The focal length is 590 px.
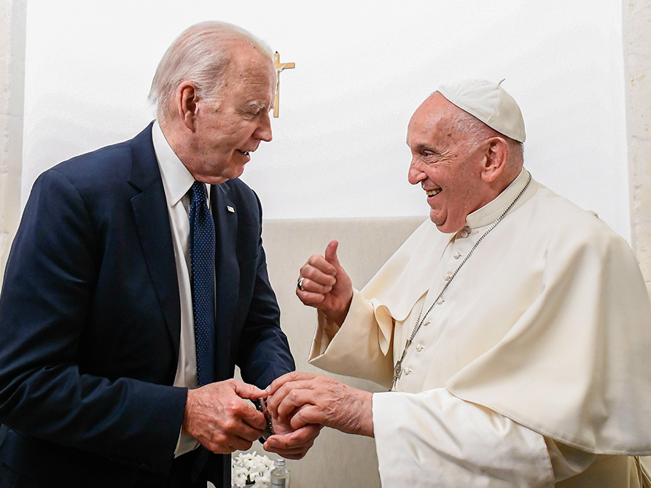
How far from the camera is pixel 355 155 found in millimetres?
3391

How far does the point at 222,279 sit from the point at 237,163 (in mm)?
357

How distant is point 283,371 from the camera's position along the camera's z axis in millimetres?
1922

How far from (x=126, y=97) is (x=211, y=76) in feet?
8.26

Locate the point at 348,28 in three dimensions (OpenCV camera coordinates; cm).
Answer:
(13, -126, 343)

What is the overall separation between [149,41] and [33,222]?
9.30 feet

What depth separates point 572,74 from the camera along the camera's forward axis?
2.91 m

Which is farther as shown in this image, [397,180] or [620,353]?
[397,180]

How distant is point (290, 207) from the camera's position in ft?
11.6

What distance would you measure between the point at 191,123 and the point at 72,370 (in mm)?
757

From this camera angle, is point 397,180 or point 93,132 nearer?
point 397,180

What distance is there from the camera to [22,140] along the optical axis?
3.83 metres

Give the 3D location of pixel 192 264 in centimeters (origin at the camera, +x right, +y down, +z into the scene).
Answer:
(-39, 6, 171)

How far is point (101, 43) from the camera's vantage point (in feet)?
13.1

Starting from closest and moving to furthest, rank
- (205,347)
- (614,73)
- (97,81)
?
1. (205,347)
2. (614,73)
3. (97,81)

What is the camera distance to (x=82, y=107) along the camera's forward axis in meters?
3.98

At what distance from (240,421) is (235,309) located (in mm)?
399

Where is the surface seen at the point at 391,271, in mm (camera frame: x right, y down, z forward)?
(295, 122, 2613)

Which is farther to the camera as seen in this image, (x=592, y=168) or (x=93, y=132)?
(x=93, y=132)

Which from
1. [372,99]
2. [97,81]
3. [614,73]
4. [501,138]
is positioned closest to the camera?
[501,138]

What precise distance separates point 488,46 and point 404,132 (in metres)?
0.62

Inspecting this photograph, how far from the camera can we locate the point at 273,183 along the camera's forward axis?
3.59 metres

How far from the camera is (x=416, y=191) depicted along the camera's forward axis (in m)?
3.25
